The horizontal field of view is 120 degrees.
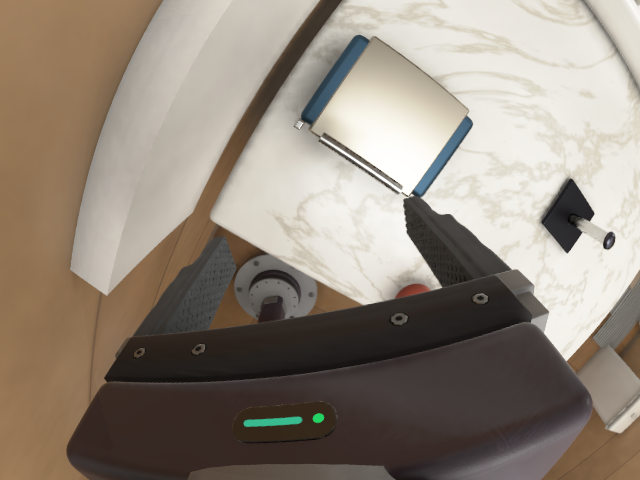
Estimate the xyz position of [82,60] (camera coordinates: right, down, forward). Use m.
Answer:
(-0.112, -0.084, 0.095)

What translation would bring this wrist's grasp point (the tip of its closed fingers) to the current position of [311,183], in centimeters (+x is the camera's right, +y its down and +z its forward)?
(-0.8, -6.5, 18.1)

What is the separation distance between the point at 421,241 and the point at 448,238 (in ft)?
0.11

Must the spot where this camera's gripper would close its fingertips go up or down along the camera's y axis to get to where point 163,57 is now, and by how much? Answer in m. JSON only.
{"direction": "up", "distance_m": 0.098}

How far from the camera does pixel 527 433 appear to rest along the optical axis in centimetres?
3.3

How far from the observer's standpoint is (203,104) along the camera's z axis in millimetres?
192

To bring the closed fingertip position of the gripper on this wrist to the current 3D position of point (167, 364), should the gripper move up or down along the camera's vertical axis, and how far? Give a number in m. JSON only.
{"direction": "down", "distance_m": 0.035}

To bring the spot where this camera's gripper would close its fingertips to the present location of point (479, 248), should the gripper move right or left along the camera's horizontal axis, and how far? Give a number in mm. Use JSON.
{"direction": "right", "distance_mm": 63}

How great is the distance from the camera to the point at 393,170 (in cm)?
30.8

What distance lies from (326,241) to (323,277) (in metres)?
0.05

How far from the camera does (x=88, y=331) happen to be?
277mm

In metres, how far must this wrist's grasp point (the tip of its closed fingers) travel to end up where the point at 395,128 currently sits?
0.17

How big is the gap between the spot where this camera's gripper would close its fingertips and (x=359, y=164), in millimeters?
140

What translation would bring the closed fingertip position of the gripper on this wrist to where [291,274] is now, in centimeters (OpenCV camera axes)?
(-11.5, 14.5, 106.0)

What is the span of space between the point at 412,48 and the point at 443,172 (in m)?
0.16

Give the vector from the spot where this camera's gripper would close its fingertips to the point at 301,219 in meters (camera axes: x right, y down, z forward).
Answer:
(-0.021, -0.023, 0.199)

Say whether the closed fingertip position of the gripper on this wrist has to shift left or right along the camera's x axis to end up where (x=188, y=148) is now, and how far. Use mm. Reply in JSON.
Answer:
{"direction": "left", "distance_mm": 102}

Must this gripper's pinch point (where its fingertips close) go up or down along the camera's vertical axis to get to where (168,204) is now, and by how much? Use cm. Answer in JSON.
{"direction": "up", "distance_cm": 2.9}

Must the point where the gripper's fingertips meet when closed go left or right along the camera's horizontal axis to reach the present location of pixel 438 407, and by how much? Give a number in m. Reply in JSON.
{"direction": "right", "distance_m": 0.022}

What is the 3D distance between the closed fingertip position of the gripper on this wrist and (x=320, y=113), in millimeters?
157
